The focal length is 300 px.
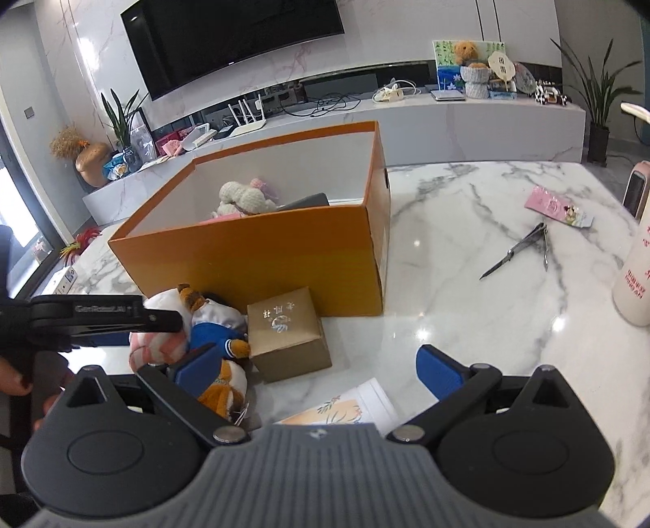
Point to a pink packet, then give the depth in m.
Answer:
(559,207), 0.309 m

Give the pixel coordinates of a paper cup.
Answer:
(354,406)

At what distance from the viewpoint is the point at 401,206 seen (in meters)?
0.40

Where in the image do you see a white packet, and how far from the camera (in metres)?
[65,280], 0.499 metres

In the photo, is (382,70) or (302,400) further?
(382,70)

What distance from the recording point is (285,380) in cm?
24.8

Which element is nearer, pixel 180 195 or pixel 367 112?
pixel 180 195

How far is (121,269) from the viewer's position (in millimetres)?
483

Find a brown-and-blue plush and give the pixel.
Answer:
(215, 337)

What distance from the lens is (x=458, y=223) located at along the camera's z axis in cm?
34.3

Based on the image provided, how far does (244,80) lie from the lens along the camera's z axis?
1434 mm

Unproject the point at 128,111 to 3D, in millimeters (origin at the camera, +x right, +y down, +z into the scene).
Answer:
(-1311, -1115, 1590)

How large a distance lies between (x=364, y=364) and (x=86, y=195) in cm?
271.6

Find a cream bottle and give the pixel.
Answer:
(634,276)

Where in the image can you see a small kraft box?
[289,333]

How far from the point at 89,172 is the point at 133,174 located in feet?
1.65

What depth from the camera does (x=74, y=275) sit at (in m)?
0.53

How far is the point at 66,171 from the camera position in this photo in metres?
1.84

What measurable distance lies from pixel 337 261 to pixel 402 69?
5.194 feet

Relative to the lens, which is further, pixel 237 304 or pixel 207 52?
pixel 207 52

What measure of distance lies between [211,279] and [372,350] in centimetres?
16.3

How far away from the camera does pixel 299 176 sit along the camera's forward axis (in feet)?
1.38

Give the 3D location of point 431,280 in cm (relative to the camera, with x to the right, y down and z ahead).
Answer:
(11.3, 0.7, 29.0)
